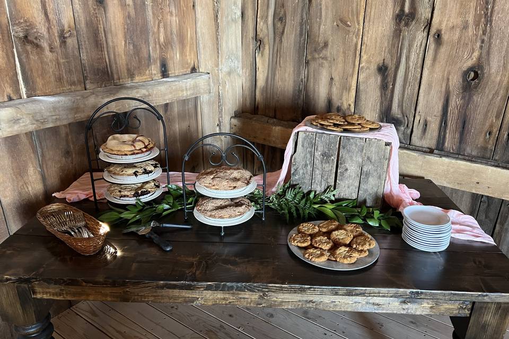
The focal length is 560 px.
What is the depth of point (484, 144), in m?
2.734
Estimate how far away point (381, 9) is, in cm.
277.4
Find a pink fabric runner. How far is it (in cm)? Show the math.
Pixel: (282, 176)
Opposite edges: (56, 192), (476, 221)
Size in pixels = sqrt((476 - 56)**2 + (221 - 192)**2) = 421 px
Real size ~ 186.2 cm
Depth = focal length * real size / size in pixels = 560 * 186.2 / 421 = 247.7 cm
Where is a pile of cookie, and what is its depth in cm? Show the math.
Pixel: (333, 241)
Opposite edges: (289, 238), (374, 244)
Size in pixels = sqrt((374 - 289)**2 + (244 - 238)**2) = 85 px
Real size ~ 32.8 cm
Depth = focal length * real size / size in pixels = 560 * 32.8 / 85 = 216.1 cm
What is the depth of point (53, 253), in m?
2.134
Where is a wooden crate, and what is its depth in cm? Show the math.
Pixel: (341, 166)
Opposite edges: (294, 154), (385, 175)
Size in pixels = sqrt((385 - 294)**2 + (175 - 154)**2) = 93 px
Real size ~ 40.5 cm
Depth = focal length * real size / size in pixels = 560 * 40.5 / 93 = 243.9 cm
